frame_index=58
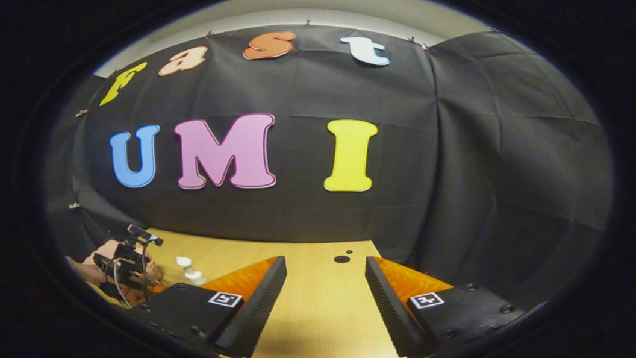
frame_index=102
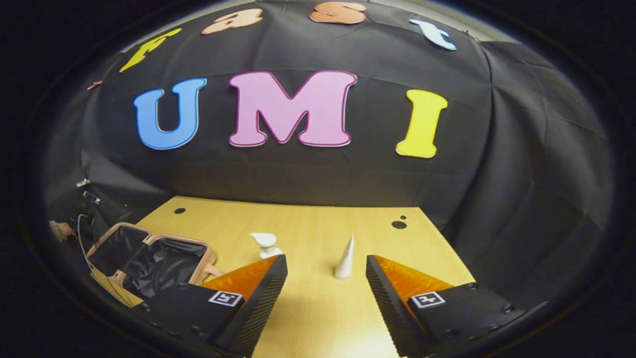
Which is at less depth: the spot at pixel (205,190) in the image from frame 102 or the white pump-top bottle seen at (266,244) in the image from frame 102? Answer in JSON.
{"value": "white pump-top bottle seen at (266,244) in the image from frame 102"}
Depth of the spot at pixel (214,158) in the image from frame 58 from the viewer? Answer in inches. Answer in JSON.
{"value_in": 20.5}
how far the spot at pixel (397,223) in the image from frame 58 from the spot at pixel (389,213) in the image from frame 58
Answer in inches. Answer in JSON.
{"value_in": 2.7}
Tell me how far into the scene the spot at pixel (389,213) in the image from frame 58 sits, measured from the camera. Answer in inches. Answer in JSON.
{"value_in": 25.2}
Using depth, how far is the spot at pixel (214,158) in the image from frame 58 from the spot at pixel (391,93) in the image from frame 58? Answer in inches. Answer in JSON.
{"value_in": 24.8}
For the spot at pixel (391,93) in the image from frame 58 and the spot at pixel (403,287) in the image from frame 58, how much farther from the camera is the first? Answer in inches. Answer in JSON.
{"value_in": 17.1}
